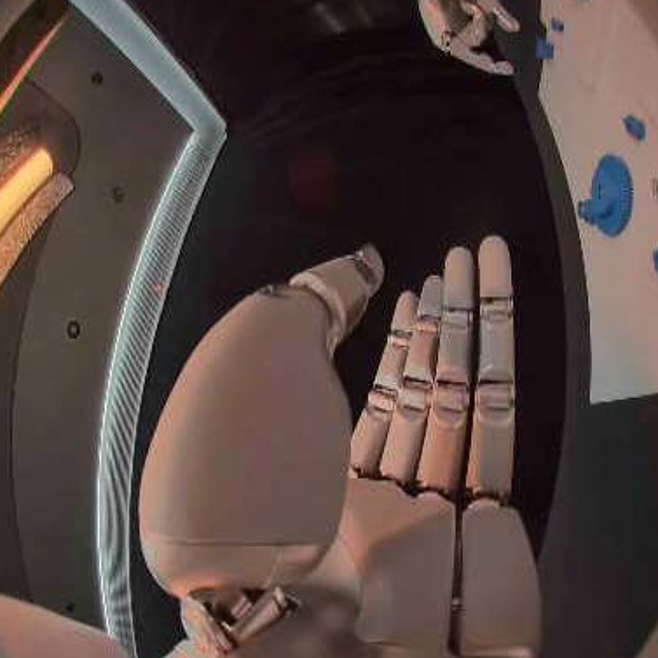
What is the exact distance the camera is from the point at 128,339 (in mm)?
1052

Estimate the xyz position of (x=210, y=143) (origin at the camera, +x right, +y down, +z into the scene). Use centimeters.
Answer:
(-94.8, -119.2, 155.1)

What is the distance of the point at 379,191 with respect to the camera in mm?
689

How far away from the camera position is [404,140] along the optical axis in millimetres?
698

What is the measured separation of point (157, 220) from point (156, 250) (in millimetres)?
184

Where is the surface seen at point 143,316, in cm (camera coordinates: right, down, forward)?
(-107.1, -6.5, 113.0)

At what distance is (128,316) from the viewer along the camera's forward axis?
42.20 inches

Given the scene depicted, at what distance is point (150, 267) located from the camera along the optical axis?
3.914ft

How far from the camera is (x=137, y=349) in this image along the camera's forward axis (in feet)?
3.530

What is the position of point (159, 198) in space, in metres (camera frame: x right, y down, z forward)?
(-1.158, -0.727, 1.295)

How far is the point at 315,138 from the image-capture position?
3.077 ft

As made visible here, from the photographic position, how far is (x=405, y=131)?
705 mm

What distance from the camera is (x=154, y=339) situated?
1.158m
